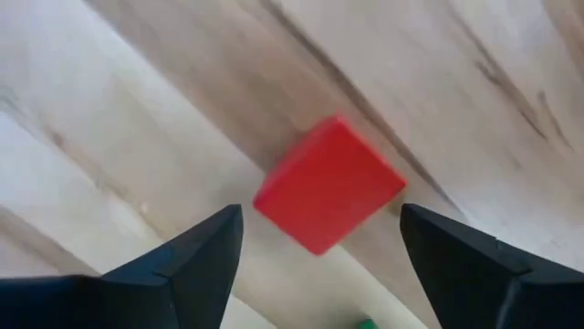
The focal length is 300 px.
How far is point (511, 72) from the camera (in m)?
0.097
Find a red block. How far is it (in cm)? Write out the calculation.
Location: (333, 182)
Endpoints: (285, 230), (369, 146)
Apparent size = sqrt((369 - 285)**2 + (230 - 146)**2) = 119 px
Actual size ~ 3.8 cm
Distance from the camera = focal length * actual size / apparent size = 300 * 3.8 / 119 = 9.6 cm
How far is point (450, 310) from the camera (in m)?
0.079
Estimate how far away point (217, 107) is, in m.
0.105
